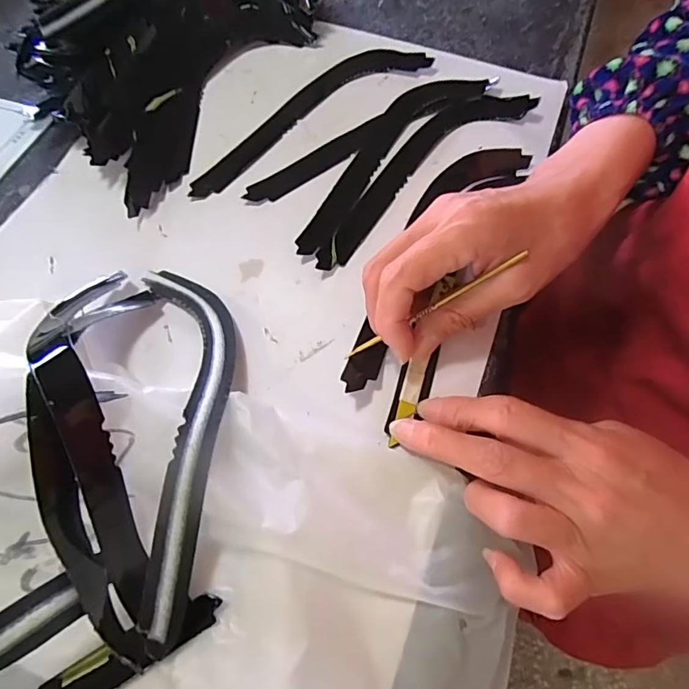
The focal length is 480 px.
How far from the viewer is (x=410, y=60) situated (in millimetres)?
376

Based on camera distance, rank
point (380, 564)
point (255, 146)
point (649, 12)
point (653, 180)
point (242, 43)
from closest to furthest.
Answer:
point (380, 564) < point (653, 180) < point (255, 146) < point (242, 43) < point (649, 12)

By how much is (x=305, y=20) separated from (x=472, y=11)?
5.70 inches

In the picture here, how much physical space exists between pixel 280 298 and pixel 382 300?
8.2 centimetres

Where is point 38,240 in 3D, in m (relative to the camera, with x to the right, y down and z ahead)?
(-0.196, -0.066, 0.309)

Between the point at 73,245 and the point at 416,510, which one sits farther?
the point at 73,245

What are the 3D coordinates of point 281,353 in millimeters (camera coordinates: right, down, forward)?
(-35, 5, 270)

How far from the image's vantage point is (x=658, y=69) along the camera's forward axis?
26.0 cm

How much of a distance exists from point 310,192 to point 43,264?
0.17 m

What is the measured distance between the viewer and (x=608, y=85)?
0.912ft

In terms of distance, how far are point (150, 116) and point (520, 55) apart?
0.952 feet

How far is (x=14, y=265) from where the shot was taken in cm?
30.1

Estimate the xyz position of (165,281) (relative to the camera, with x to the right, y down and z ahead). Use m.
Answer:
(-0.106, -0.037, 0.287)

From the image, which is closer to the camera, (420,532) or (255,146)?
(420,532)

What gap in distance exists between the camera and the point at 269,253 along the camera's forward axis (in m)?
0.30

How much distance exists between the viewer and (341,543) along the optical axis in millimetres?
212

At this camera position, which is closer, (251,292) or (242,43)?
(251,292)

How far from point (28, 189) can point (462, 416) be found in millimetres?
326

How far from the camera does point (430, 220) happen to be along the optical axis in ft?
0.77

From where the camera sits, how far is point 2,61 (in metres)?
0.40

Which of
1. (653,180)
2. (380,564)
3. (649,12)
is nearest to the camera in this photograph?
(380,564)

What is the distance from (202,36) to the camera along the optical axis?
0.37 m

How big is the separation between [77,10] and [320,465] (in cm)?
36.6
